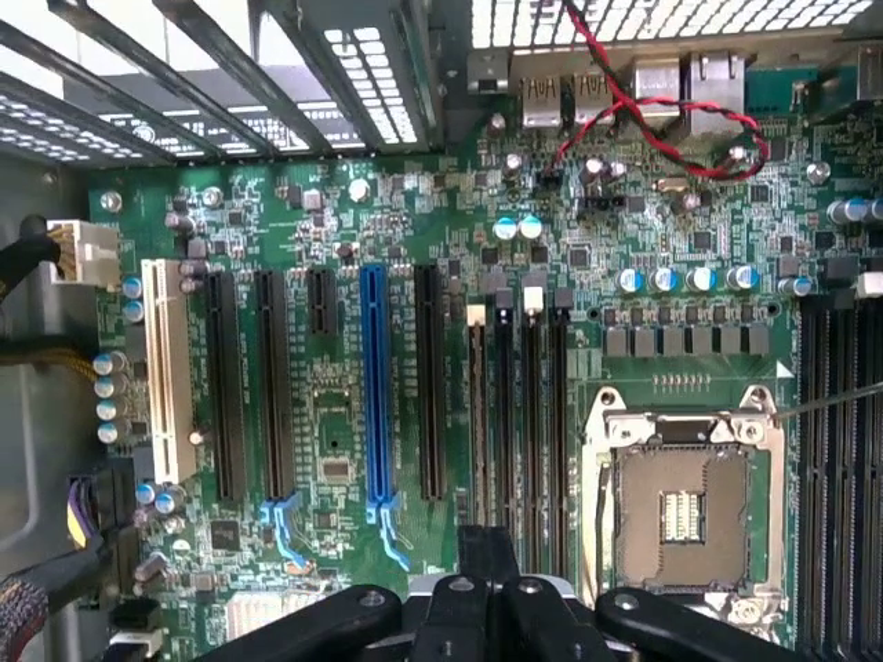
Set the gripper width for the square metal CPU socket: how wide is it? (Unit: centimeters)
About 4.9 cm.
How far does the motherboard lie from the point of view of this shot? (Unit: centimeters)
Maybe 21.4 cm.
Depth of the square metal CPU socket from the viewer? (Unit: centimeters)
It's about 21.1 cm away.
